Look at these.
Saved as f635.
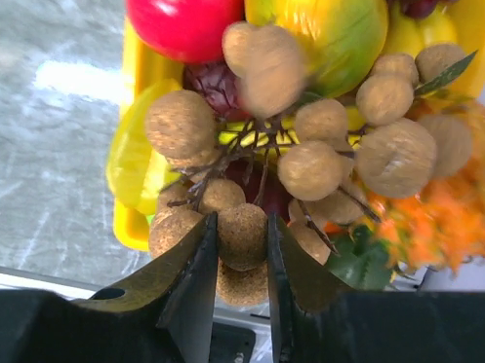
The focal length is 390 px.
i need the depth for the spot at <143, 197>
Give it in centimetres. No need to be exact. 27 cm
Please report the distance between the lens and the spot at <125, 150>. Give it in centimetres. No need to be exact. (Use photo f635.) 26 cm
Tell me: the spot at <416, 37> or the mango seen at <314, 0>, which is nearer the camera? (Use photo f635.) the mango seen at <314, 0>
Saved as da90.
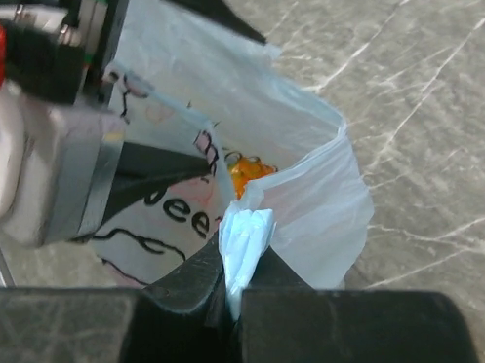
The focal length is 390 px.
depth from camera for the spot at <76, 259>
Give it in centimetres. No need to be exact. 46 cm
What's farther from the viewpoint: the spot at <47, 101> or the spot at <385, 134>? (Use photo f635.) the spot at <47, 101>
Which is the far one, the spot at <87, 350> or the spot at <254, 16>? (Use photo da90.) the spot at <254, 16>
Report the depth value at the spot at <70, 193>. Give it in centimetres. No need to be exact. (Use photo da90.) 11 cm
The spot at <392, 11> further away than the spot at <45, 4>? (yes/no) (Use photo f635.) no
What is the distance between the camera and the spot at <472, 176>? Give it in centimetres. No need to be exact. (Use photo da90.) 40 cm
